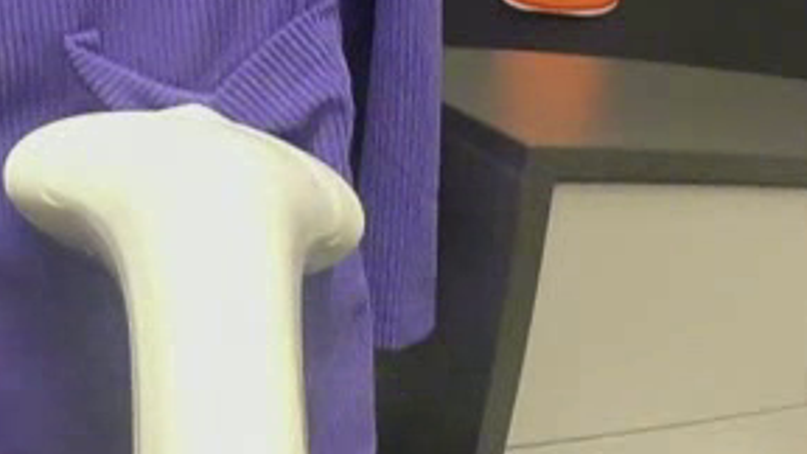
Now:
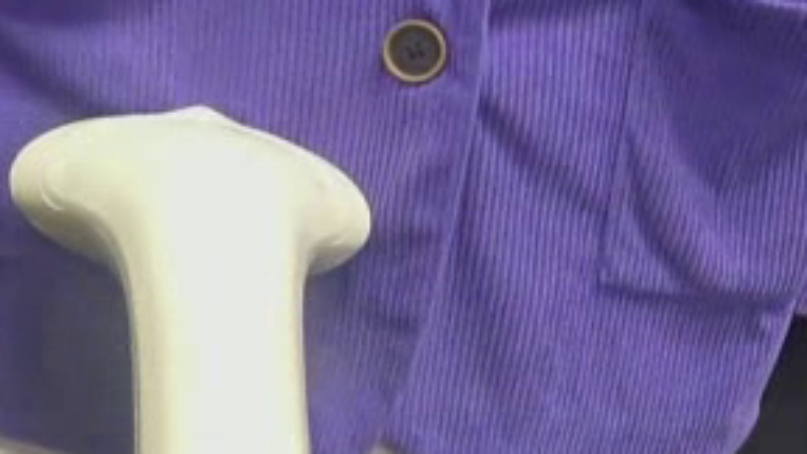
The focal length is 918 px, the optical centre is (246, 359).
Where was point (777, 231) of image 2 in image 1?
hidden
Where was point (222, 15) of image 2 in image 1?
out of view
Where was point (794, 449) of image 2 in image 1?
out of view
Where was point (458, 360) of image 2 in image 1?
out of view
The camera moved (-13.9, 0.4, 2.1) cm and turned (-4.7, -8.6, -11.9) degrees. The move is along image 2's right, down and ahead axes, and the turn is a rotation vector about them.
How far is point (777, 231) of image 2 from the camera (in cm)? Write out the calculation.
In image 1: hidden, so can't triangulate
Depth ≈ 32.0 cm
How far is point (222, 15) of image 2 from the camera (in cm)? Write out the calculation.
In image 1: out of view, so can't triangulate
Depth ≈ 30.7 cm
